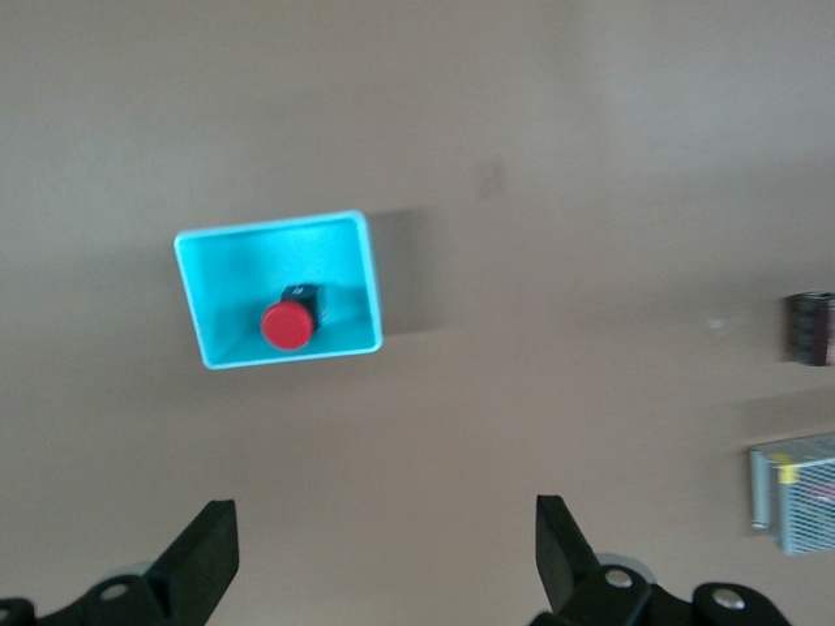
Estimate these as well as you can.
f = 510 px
- Q: in the gripper frame, how should the end effector translate to align with the button seen at x=287, y=325? (in centimeters) A rough figure will do.
= left by 9 / up by 4
- fingertips—the box seen at x=215, y=281 distance? (in centimeters) A rough figure will do. Just the number.
= 32
- Checking: how far is the button seen at x=287, y=325 from my camera right now? (in centimeters) A rough figure will do. Just the number.
= 39
